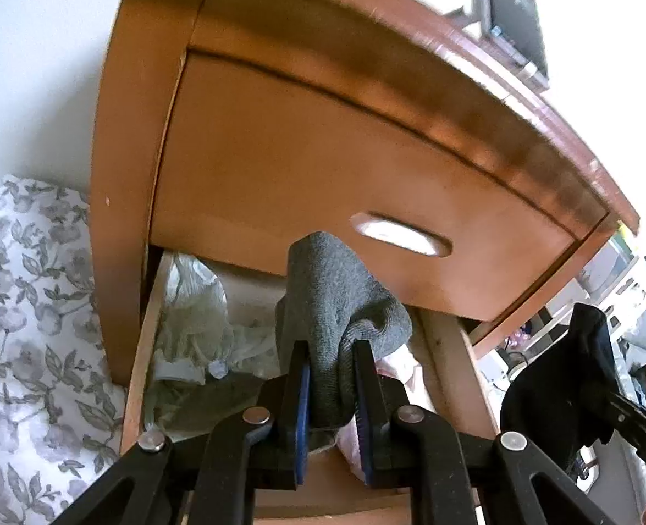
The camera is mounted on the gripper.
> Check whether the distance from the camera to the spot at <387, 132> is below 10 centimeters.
No
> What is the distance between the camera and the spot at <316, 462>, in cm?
Approximately 27.2 centimeters
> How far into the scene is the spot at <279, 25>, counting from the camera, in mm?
Approximately 137 millimeters
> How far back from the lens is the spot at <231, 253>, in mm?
Approximately 252 millimeters
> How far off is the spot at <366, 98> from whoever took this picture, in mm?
Approximately 175 millimeters
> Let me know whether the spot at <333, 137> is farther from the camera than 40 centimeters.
No
